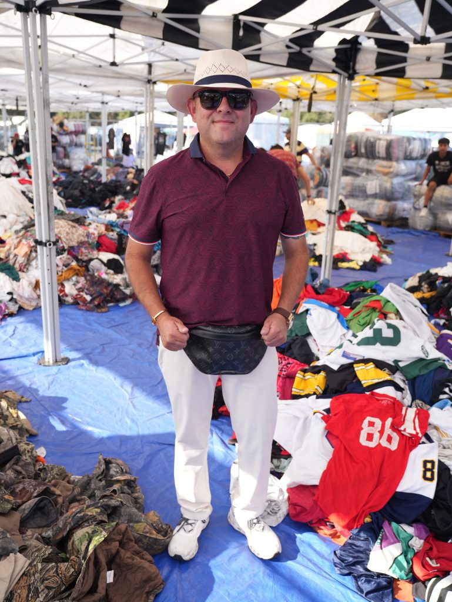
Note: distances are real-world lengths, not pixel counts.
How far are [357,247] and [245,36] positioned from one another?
15.2 feet

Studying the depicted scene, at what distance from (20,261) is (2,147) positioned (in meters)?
18.5

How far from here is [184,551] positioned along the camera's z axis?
95.8 inches

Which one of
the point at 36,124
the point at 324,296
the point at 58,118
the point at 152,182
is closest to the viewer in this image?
the point at 152,182

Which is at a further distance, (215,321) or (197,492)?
(197,492)

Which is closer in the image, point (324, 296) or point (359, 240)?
point (324, 296)

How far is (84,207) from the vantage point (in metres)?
14.6

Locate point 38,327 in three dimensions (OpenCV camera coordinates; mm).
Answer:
(-1968, 275, 5344)

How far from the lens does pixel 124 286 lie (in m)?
6.38

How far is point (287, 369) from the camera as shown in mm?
4023

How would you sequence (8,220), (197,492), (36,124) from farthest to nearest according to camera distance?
(8,220)
(36,124)
(197,492)

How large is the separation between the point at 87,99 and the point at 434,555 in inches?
615

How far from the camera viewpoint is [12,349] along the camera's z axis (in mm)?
4773

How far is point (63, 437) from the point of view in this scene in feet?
11.4

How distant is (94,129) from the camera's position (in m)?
26.0

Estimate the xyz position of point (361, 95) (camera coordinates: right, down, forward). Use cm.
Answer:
(321, -487, 1208)

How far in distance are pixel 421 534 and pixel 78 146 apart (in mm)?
25058

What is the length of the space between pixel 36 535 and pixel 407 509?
1.80 metres

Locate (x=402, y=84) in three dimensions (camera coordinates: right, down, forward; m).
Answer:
(3.17, -3.90, 9.16)

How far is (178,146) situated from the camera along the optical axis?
11211 millimetres

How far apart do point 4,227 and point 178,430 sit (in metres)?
6.37

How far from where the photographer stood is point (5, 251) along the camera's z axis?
6535 mm
